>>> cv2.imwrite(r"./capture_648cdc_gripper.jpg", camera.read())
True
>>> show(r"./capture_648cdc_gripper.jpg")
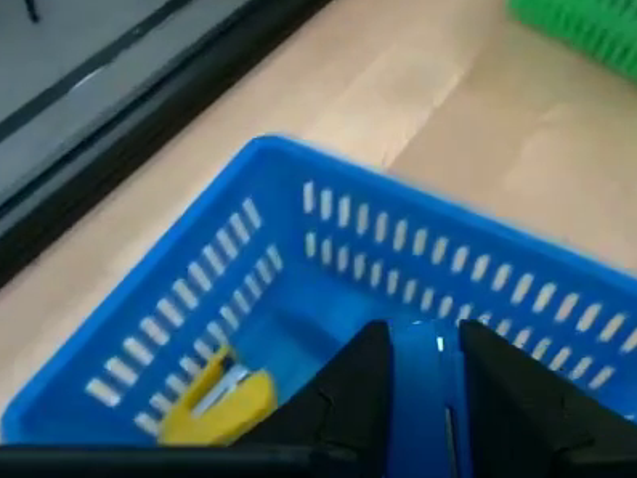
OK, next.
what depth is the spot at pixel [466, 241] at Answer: The estimated depth of the spot at pixel [466, 241] from the camera is 0.154 m.
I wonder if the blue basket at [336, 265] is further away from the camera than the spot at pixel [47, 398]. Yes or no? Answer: Yes
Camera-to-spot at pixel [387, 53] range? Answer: Along the camera's viewing axis, the spot at pixel [387, 53] is 0.283 m out.
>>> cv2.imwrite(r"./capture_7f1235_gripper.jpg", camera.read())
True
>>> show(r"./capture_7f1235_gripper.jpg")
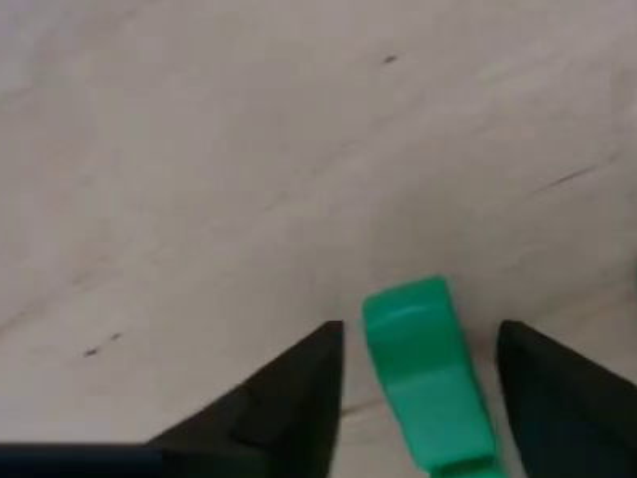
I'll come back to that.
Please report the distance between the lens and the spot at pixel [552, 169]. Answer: As far as I can tell, the spot at pixel [552, 169] is 0.100 m from the camera.
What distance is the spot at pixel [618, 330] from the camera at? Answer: From the lens, the spot at pixel [618, 330] is about 0.100 m away.
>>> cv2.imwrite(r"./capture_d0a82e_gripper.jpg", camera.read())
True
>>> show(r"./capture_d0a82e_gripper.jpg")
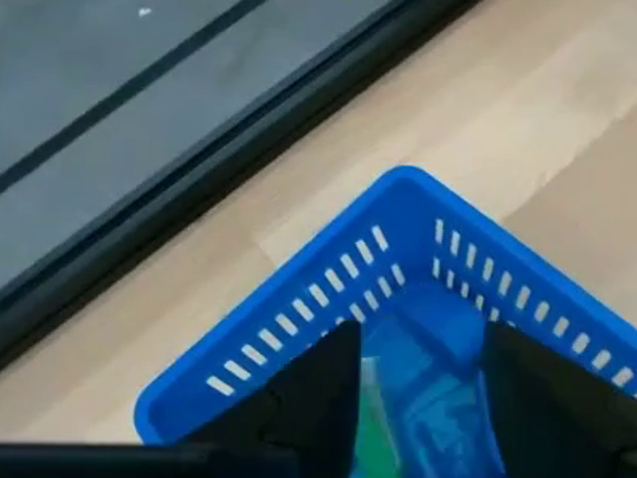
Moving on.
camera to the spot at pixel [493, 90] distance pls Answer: From the viewpoint of this photo, the spot at pixel [493, 90] is 0.238 m away.
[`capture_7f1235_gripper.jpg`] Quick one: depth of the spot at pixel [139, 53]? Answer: As far as I can tell, the spot at pixel [139, 53] is 0.119 m from the camera.
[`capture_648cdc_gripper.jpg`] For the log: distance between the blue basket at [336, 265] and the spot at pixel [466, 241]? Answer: Taking depth into account, the blue basket at [336, 265] and the spot at pixel [466, 241] are 0.058 m apart.
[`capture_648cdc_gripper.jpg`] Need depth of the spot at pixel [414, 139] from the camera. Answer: The distance between the lens and the spot at pixel [414, 139] is 0.246 m.
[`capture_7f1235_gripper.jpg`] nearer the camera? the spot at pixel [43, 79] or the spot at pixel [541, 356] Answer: In the comparison between the spot at pixel [43, 79] and the spot at pixel [541, 356], the closer to the camera is the spot at pixel [541, 356].
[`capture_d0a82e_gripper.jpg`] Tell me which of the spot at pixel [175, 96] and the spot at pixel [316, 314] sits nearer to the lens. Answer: Between the spot at pixel [316, 314] and the spot at pixel [175, 96], the nearer to the camera turns out to be the spot at pixel [316, 314].
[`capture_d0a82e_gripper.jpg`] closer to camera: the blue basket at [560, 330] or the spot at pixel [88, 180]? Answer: Out of the blue basket at [560, 330] and the spot at pixel [88, 180], closest to the camera is the blue basket at [560, 330].
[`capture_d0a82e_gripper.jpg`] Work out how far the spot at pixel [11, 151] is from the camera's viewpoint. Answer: The estimated depth of the spot at pixel [11, 151] from the camera is 1.598 m.
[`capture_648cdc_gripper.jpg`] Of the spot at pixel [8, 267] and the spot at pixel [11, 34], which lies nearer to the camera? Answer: In the comparison between the spot at pixel [8, 267] and the spot at pixel [11, 34], the closer to the camera is the spot at pixel [8, 267].
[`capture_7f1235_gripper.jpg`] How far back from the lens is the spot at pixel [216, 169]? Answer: As far as I can tell, the spot at pixel [216, 169] is 0.118 m from the camera.
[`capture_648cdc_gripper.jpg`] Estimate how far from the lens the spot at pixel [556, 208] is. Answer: As far as I can tell, the spot at pixel [556, 208] is 0.216 m from the camera.
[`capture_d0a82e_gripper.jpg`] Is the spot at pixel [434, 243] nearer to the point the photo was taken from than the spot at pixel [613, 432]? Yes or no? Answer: No
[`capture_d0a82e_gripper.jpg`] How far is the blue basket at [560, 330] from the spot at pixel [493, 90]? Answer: The actual distance between the blue basket at [560, 330] and the spot at pixel [493, 90] is close to 0.132 m.
